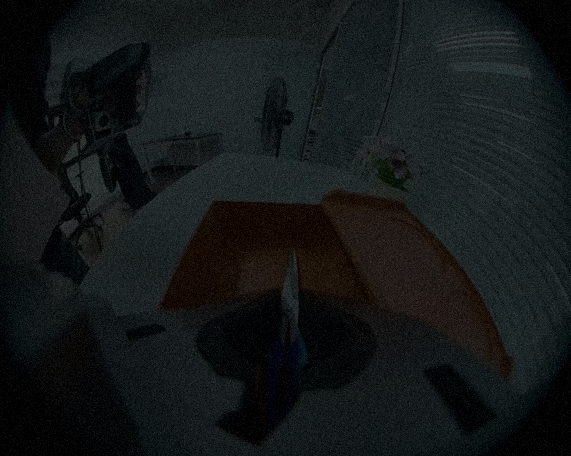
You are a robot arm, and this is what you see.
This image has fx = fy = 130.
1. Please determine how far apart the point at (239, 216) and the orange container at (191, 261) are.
7.0 centimetres
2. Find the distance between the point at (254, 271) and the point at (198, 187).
24.8 centimetres
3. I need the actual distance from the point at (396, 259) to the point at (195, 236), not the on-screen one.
16.4 centimetres
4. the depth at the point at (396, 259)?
9.2 centimetres
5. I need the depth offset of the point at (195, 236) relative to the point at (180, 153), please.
-197.9 centimetres
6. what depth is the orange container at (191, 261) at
8.8 centimetres
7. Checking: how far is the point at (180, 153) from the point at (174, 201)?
305.0 centimetres
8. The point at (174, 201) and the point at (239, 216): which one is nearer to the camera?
the point at (239, 216)
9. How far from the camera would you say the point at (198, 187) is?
26.2 centimetres
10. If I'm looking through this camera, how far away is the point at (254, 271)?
13.2 centimetres
